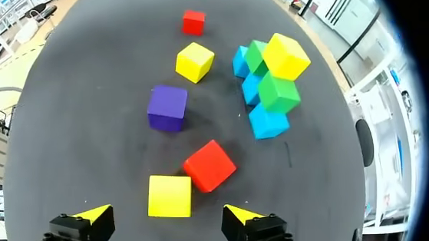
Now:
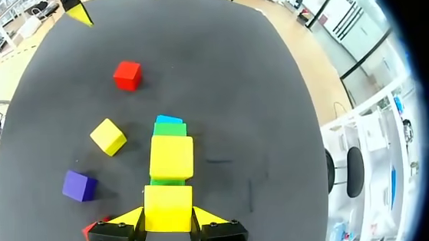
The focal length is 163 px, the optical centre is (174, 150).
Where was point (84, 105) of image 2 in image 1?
[148, 43]
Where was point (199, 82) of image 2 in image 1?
[251, 36]
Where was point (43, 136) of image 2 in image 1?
[91, 74]
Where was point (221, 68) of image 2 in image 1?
[262, 30]
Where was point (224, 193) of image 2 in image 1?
[301, 120]
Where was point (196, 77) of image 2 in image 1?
[247, 32]
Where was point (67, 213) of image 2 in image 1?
[139, 157]
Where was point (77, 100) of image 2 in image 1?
[137, 40]
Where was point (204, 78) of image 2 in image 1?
[253, 34]
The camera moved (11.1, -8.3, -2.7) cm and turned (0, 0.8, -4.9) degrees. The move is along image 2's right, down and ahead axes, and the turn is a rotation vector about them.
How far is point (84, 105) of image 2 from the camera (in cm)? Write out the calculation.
Same point in image 1: (148, 43)
Lens distortion: too large to triangulate
Depth ~ 21.4 cm
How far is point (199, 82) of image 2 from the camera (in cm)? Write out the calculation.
Same point in image 1: (251, 36)
Lens distortion: too large to triangulate
Depth ~ 23.8 cm
